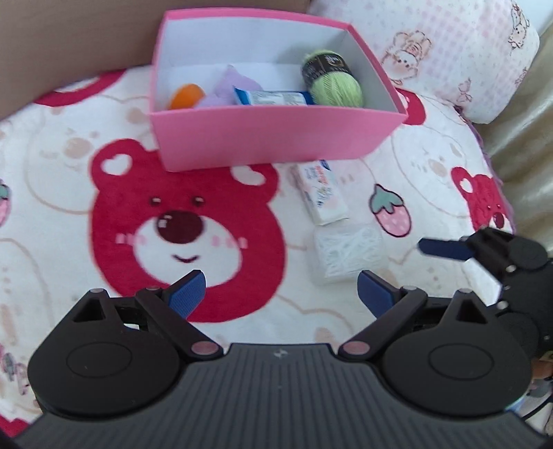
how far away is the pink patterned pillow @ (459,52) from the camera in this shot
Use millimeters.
I'd estimate 371 millimeters.
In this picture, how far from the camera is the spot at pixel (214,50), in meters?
About 0.338 meters.
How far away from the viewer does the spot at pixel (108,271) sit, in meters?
The spot at pixel (108,271) sits about 0.228 meters away.
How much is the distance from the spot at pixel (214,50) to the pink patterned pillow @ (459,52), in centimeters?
Roughly 50.1 centimeters.
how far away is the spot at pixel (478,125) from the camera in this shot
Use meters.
It's roughly 0.671 meters from the lens.
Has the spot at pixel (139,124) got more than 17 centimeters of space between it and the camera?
Yes.
